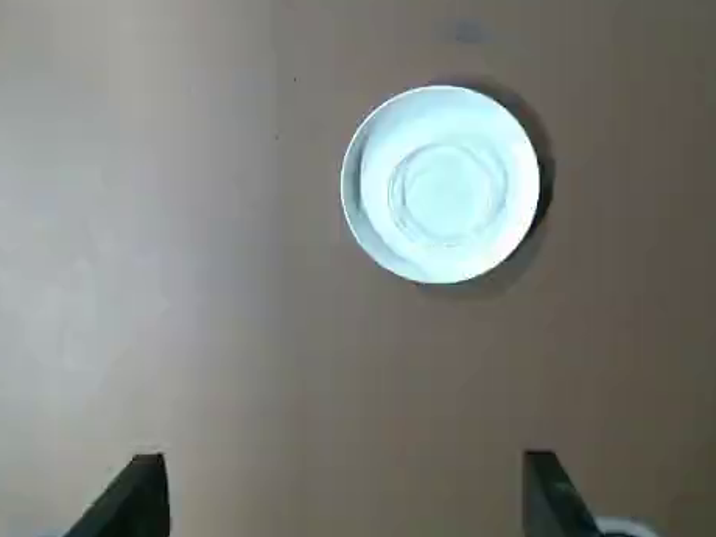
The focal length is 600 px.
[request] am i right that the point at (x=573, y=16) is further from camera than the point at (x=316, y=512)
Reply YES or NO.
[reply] NO
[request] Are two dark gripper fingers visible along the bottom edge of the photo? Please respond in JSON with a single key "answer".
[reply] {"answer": "yes"}
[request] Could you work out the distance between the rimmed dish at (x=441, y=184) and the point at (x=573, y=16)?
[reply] 19.1 centimetres
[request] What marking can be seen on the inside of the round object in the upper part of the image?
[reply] A faint circular ring is visible around the centre of its interior.
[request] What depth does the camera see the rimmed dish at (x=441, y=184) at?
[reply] 56.8 centimetres
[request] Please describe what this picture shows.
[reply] The picture shows a round white dish resting on a plain brownish surface, viewed from above, with two dark gripper fingers at the bottom edge and part of a white curved object at the lower right.
